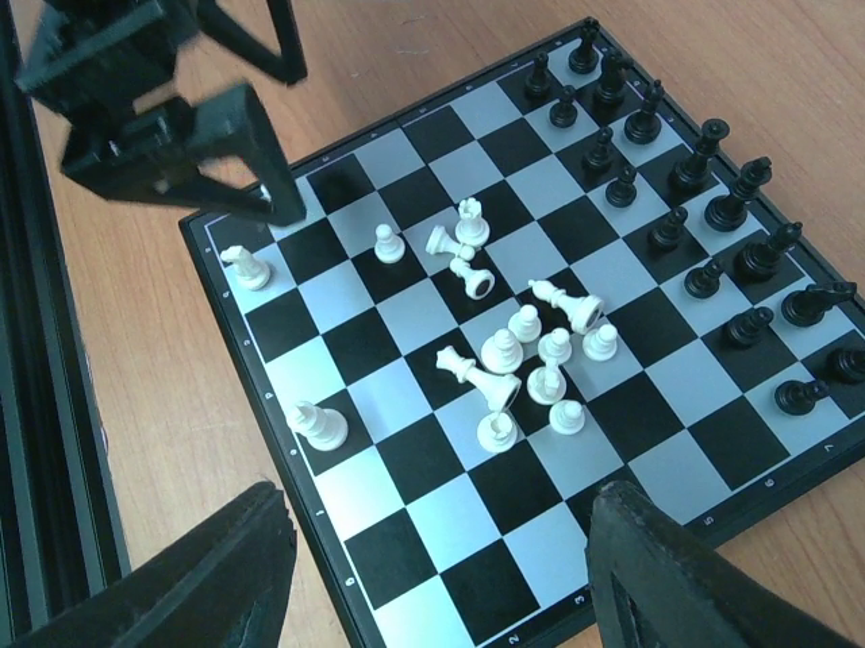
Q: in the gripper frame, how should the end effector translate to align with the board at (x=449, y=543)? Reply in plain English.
Adjust 0.4 cm to the right and 11.5 cm down.

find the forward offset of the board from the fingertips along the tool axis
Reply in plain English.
Roughly 9.5 cm ahead of the tips.

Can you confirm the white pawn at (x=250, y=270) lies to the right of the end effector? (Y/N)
N.

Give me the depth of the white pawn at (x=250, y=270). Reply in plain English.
It's 27.5 cm away.

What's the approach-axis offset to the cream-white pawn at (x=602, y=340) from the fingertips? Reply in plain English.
Estimated 14.1 cm.

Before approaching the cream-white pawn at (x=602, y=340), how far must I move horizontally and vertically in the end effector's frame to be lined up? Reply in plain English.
The sideways and vertical offset from the gripper's axis to the cream-white pawn at (x=602, y=340) is 7.2 cm to the right and 3.9 cm down.

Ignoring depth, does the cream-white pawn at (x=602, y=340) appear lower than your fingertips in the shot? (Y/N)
N.

